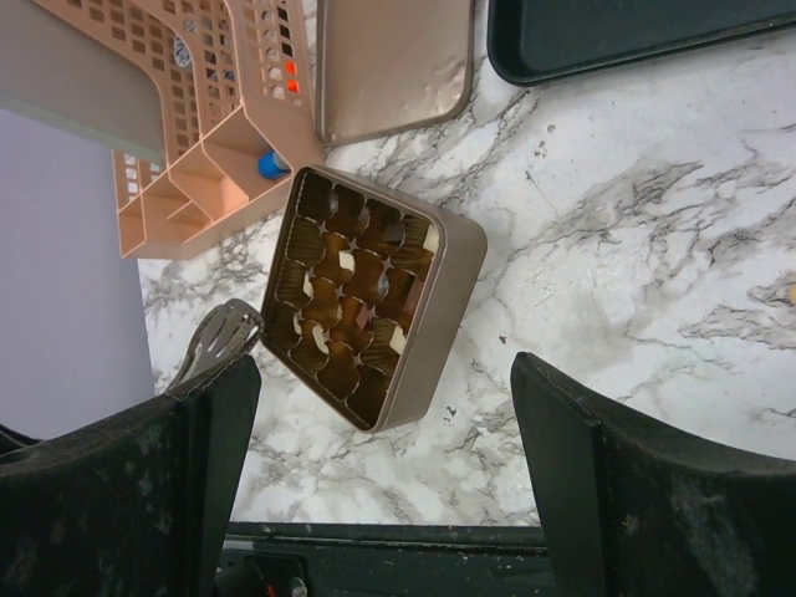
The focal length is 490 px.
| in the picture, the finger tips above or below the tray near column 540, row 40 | below |
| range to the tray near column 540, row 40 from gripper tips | 0.304 metres |
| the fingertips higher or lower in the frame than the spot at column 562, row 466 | higher |
